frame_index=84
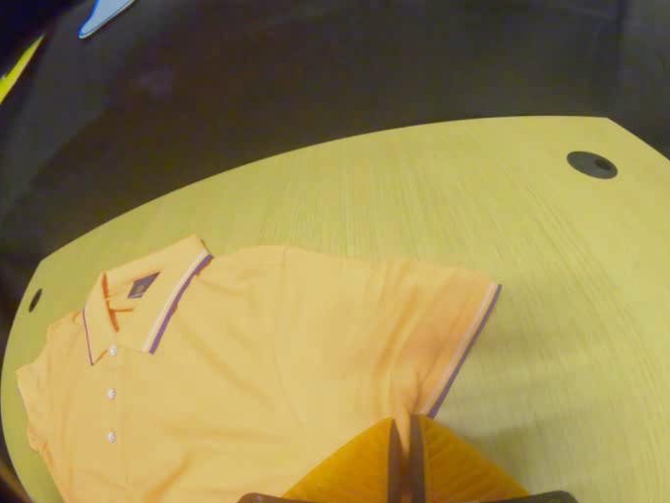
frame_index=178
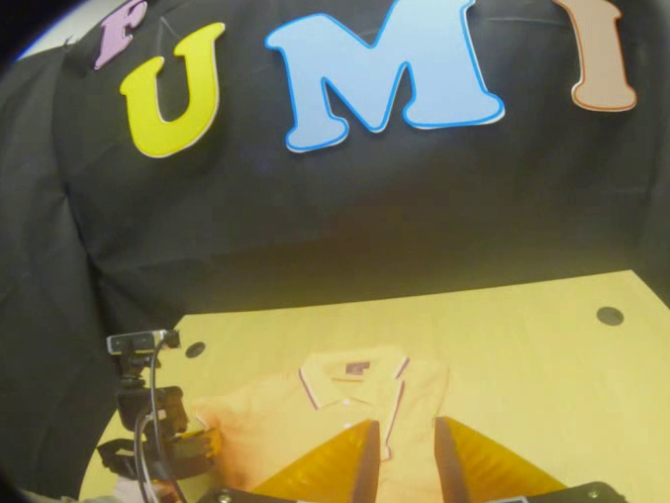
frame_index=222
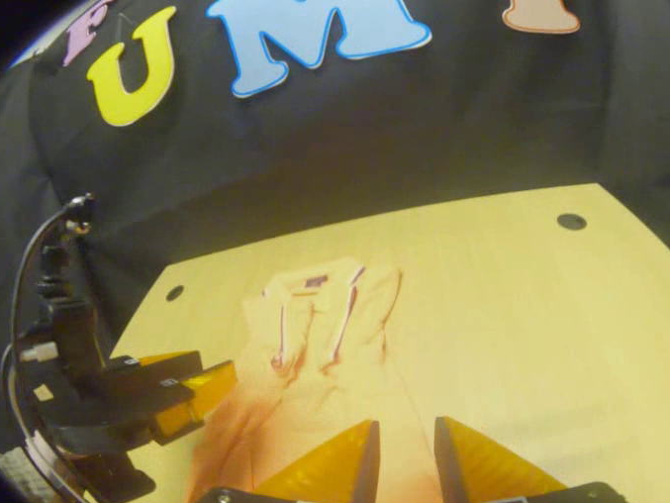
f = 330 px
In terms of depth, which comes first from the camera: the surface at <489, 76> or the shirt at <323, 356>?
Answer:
The shirt at <323, 356>
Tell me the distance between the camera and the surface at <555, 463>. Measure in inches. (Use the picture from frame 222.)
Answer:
6.4 inches
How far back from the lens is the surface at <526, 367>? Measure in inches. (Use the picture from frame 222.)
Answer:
10.5 inches
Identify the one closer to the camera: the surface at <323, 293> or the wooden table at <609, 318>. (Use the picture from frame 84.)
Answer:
The wooden table at <609, 318>
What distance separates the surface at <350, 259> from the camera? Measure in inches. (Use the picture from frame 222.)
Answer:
22.4 inches
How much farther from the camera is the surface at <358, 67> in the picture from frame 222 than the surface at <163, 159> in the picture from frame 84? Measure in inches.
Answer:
3.2 inches
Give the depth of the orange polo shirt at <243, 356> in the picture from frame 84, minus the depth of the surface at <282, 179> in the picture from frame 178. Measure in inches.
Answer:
-15.4 inches
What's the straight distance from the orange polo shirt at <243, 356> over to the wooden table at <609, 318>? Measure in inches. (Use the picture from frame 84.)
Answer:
8.7 inches
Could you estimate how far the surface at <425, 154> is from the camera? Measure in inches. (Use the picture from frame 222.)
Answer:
22.5 inches
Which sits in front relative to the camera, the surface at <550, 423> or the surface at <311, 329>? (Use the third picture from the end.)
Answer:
The surface at <550, 423>
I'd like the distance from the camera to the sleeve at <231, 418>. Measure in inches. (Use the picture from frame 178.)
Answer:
16.8 inches
